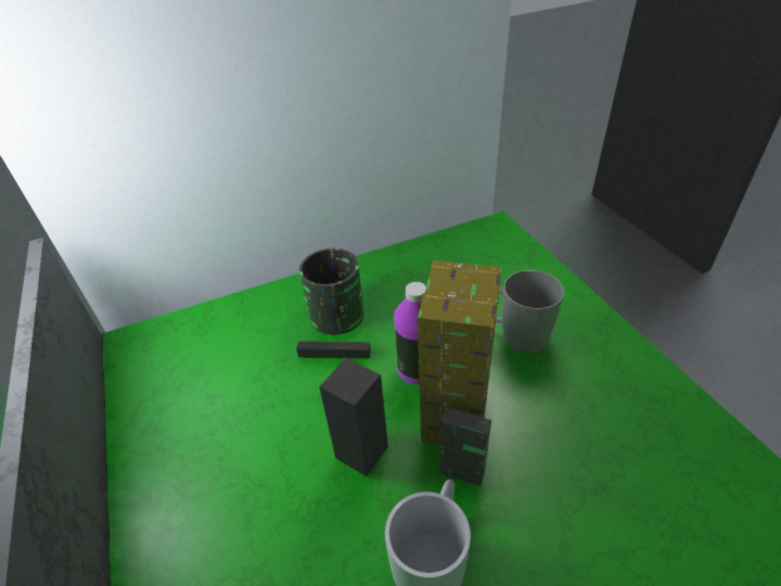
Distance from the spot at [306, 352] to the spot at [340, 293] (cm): 11.8
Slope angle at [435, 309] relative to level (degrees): 0
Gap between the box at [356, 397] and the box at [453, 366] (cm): 4.9
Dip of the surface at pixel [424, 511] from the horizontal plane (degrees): 89
